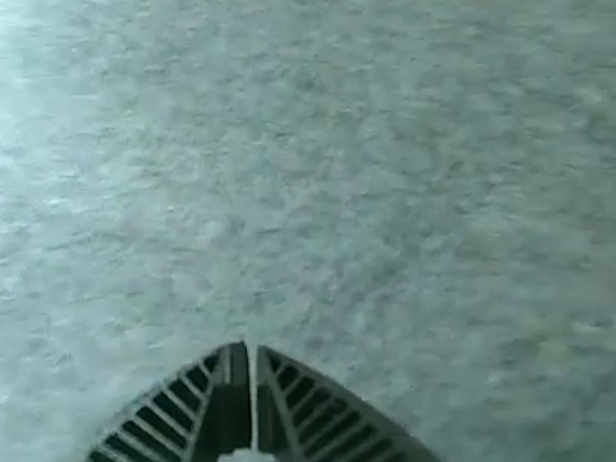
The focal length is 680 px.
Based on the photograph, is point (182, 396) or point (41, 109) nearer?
point (182, 396)

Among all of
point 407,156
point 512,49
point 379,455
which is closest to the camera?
point 379,455

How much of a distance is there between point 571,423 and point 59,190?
25.1cm

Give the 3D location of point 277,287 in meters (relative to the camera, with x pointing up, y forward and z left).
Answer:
(-0.024, 0.291, 0.013)

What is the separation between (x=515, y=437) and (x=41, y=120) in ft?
0.930

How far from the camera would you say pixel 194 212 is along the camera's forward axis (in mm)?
319

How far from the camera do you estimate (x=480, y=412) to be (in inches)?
9.91

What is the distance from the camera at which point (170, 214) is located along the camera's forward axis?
12.63 inches

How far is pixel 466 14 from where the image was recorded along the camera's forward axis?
0.389 metres

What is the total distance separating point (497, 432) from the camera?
0.247m

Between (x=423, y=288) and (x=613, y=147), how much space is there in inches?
4.66

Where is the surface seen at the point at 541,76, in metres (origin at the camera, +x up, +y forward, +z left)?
(0.078, 0.354, -0.118)

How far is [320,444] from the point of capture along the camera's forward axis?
4.06 inches

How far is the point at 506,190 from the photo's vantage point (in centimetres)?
31.3

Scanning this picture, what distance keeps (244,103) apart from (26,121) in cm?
11.9

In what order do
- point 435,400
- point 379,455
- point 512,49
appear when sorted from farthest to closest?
point 512,49 > point 435,400 > point 379,455

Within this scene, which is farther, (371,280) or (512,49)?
(512,49)

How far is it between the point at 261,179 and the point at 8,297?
0.126 m

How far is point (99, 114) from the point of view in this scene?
36.6 cm

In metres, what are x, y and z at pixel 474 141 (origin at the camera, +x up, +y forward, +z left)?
(0.043, 0.332, -0.080)

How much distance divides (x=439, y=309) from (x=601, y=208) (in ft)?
0.290

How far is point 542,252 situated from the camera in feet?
0.956

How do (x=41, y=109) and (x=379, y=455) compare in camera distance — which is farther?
(x=41, y=109)
